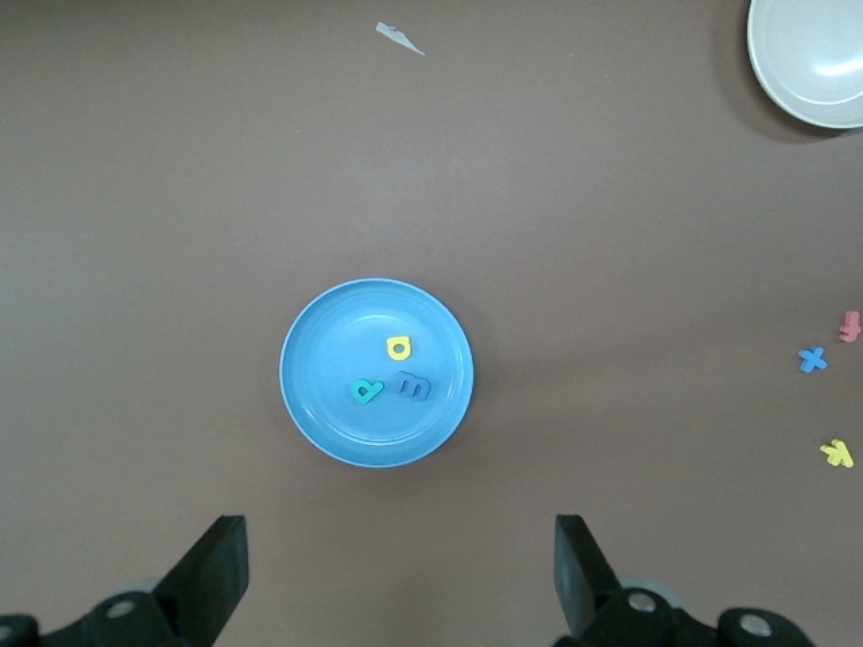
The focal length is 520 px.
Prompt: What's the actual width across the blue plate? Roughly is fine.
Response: 8 inches.

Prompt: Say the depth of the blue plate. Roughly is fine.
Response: 22 inches.

